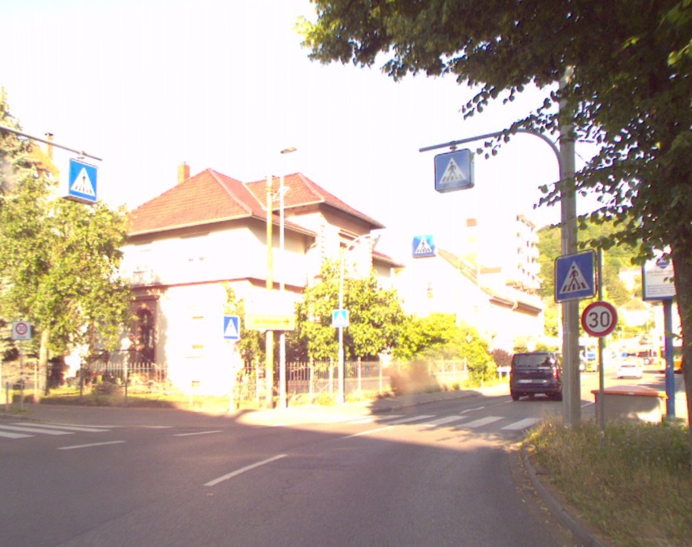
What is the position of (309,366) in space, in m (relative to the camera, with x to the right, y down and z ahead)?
(-1.53, 3.54, 23.99)

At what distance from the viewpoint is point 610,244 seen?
832cm

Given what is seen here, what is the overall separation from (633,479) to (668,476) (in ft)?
1.25

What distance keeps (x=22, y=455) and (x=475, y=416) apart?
12806mm

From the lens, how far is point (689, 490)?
6970 mm

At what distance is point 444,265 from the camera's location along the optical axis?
203 ft

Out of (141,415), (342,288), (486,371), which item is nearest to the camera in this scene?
(141,415)

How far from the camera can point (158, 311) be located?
27.4 meters

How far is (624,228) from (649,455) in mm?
2820

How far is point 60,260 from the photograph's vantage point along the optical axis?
2262 cm

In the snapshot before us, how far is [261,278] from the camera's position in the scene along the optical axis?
26145 mm

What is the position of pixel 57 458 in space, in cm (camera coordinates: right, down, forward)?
(-480, 299, 962)

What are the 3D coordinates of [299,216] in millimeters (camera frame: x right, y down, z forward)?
(-2403, -2555, 30111)

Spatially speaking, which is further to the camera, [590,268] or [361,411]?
[361,411]

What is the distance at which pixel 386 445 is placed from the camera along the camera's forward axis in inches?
465

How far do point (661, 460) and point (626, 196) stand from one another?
3.17 meters

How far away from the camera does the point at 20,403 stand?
22040mm

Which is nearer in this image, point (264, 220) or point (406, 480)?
point (406, 480)

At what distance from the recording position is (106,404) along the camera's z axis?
66.4 ft

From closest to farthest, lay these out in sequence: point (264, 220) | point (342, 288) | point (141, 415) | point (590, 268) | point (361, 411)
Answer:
point (590, 268)
point (141, 415)
point (361, 411)
point (264, 220)
point (342, 288)

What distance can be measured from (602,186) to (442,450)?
505cm

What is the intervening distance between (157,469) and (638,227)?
6964 mm

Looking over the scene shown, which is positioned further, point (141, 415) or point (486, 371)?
point (486, 371)
